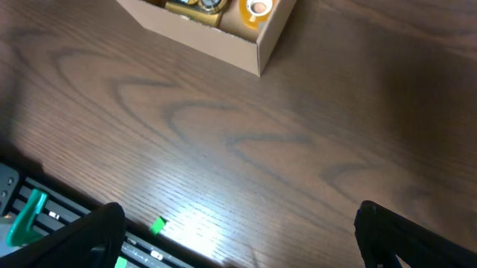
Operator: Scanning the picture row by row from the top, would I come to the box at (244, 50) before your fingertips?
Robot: yes
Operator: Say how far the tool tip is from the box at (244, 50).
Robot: 0.212 m
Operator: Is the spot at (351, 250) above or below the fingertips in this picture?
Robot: below
